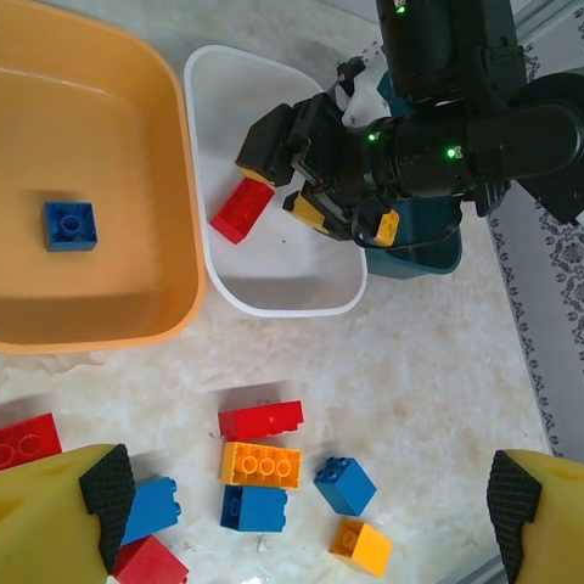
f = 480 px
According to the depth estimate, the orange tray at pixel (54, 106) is 37.8 cm from the camera.
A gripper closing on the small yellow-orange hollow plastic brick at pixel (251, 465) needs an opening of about 3.1 cm.
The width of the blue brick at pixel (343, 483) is 4.0 cm.
